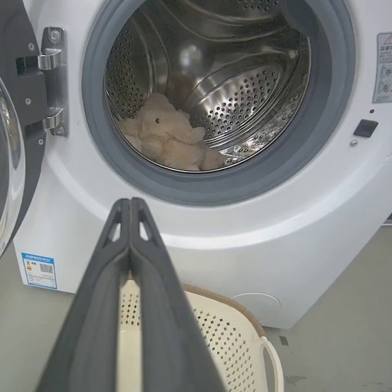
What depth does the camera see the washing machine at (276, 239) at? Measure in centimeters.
~47.1 cm
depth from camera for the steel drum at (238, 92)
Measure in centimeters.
~73.0 cm
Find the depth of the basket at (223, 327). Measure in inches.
~21.0 in
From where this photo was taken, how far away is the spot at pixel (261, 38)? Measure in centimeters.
~66.4 cm
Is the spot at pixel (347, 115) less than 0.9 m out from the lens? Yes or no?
yes
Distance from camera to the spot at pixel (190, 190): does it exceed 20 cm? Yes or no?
yes
